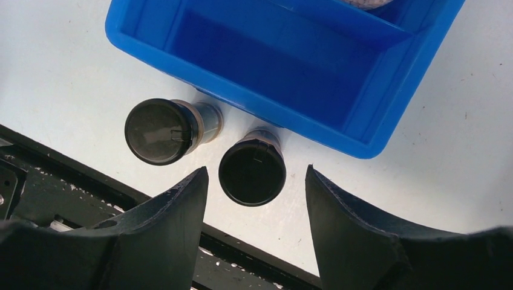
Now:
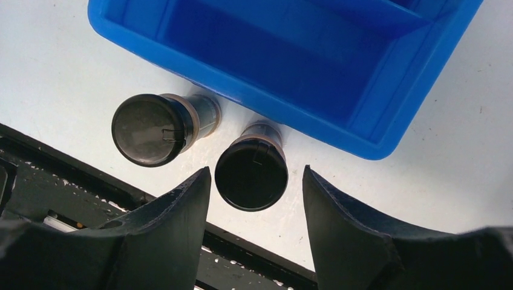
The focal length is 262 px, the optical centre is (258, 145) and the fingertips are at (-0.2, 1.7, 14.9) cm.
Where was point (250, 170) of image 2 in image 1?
[251, 167]
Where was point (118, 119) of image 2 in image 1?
[131, 121]
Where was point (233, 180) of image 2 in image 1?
[235, 176]
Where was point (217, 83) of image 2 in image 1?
[221, 89]
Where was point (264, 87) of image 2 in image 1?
[264, 95]
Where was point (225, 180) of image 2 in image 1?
[227, 175]
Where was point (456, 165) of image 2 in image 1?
[445, 168]
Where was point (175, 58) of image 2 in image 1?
[183, 67]
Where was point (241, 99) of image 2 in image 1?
[243, 104]
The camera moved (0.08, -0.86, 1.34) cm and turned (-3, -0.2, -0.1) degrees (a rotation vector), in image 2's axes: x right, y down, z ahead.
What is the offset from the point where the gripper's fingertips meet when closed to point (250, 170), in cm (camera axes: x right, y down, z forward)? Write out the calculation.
Same point in image 1: (251, 167)
Lens distortion: small
Without the rotation = (251, 167) rotated by (3, 0.2, 0.1) degrees = (252, 153)
Shift in y = 153 - 170 = -17 px
Pixels from centre = 153 - 145 = 8 px
Depth = (focal length * move down - pixels from centre * move ahead) / shift = (262 * (-0.86) - 8 * 1.34) / (-17) = (-225.32 - 10.72) / (-17) = -236.04 / (-17) = 13.9 cm
Right of the camera = (x - centre x) * depth / focal length = (250 - 258) * 13.9 / 262 = -0.4 cm
Down from the camera = (y - centre y) * depth / focal length = (170 - 145) * 13.9 / 262 = 1.3 cm
Offset = (right, down, depth) - fingertips = (-0.4, 1.3, 13.9) - (-0.2, 1.7, 14.9) = (-0.2, -0.4, -1.0) cm
Would the fingertips close on that exact spot? maybe
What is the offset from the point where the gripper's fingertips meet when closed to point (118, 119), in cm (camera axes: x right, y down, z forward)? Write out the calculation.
Same point in image 1: (131, 121)
Lens distortion: small
Without the rotation = (131, 121) rotated by (3, 0.2, 0.1) degrees = (131, 107)
Shift in x = 131 - 118 = 13 px
Pixels from centre = 131 - 258 = -127 px
Depth = (focal length * move right - pixels from centre * move ahead) / shift = (262 * 0.08 - (-127) * 1.34) / 13 = (20.96 - (-170.18)) / 13 = 191.14 / 13 = 14.7 cm
Right of the camera: about -8.0 cm
Down from the camera: about -1.4 cm
Offset = (right, down, depth) - fingertips = (-8.0, -1.4, 14.7) - (-0.2, 1.7, 14.9) = (-7.8, -3.1, -0.2) cm
Would the fingertips close on that exact spot? no
